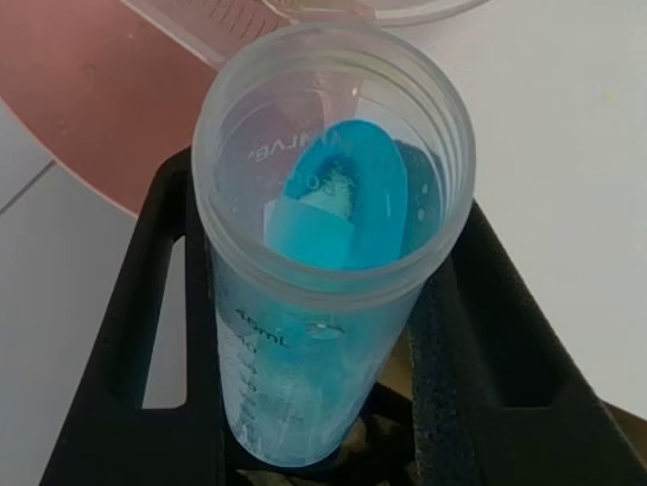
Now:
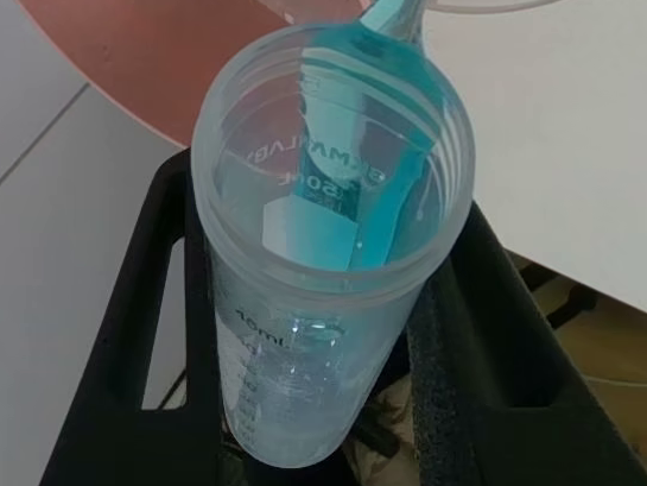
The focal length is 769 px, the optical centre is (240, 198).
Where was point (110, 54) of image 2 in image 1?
[67, 123]
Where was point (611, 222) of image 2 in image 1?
[562, 304]
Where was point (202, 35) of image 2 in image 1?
[158, 109]
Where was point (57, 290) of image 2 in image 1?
[4, 384]
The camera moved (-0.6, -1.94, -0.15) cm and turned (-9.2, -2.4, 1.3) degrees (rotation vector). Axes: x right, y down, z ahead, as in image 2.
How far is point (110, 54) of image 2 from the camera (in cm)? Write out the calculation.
In image 1: (67, 123)
Lens distortion: small
With the camera's turn undone = (67, 123) rotated by (9.2, 2.4, -1.3) degrees = (93, 0)
Disparity in y = 0 - 54 = -54 px
Pixels from centre = 0 - 198 = -198 px
Depth = (focal length * move down - pixels from centre * move ahead) / disparity = (769 * (-1.94) - (-198) * (-0.15)) / (-54) = (-1491.86 - 29.7) / (-54) = -1521.56 / (-54) = 28.2 cm
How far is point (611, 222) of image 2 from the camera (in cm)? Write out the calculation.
In image 1: (562, 304)
Lens distortion: small
With the camera's turn undone = (562, 304) rotated by (9.2, 2.4, -1.3) degrees = (599, 173)
Disparity in y = 173 - 222 = -49 px
Pixels from centre = 173 - 198 = -25 px
Depth = (focal length * move down - pixels from centre * move ahead) / disparity = (769 * (-1.94) - (-25) * (-0.15)) / (-49) = (-1491.86 - 3.75) / (-49) = -1495.61 / (-49) = 30.5 cm
